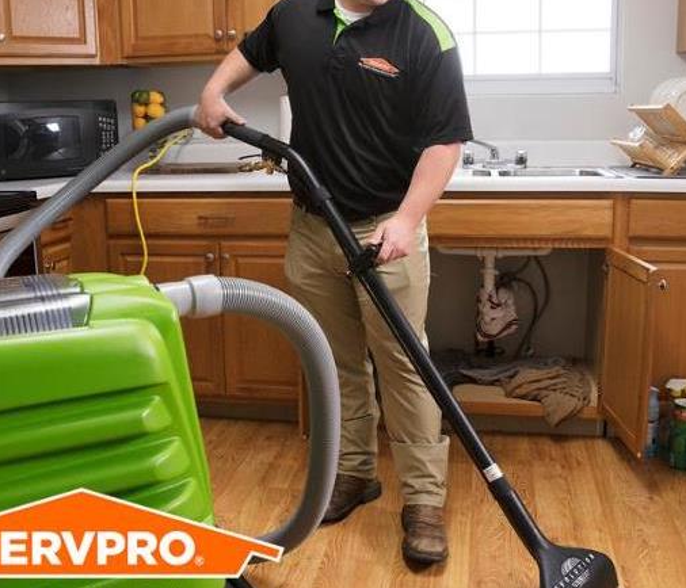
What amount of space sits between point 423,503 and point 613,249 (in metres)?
1.00

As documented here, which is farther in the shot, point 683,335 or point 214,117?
point 683,335

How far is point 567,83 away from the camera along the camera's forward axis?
314 centimetres

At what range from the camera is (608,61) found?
3123 millimetres

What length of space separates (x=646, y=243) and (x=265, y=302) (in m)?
1.73

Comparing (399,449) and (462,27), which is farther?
(462,27)

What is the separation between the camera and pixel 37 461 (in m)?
0.85

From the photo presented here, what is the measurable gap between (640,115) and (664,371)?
84cm

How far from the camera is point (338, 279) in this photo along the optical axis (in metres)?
2.08

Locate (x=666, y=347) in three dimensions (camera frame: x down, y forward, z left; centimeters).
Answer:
(16, 259, -97)

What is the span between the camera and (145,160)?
10.4ft

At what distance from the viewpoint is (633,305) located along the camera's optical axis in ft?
7.77

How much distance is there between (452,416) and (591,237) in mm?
1082

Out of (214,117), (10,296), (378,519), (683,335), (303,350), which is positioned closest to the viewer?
(10,296)

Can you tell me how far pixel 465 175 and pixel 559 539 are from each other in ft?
3.79

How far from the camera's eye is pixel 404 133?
6.34ft

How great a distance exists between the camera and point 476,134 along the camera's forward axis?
316 centimetres

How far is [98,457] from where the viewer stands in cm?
89

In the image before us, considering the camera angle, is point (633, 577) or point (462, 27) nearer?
point (633, 577)

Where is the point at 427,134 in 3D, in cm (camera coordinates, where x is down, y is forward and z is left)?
(-35, 186, -18)

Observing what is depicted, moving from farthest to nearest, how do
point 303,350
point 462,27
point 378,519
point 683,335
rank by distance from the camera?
point 462,27 → point 683,335 → point 378,519 → point 303,350

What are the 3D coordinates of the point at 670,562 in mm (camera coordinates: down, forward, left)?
(610, 1979, -743)

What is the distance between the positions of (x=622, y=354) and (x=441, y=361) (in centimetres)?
71
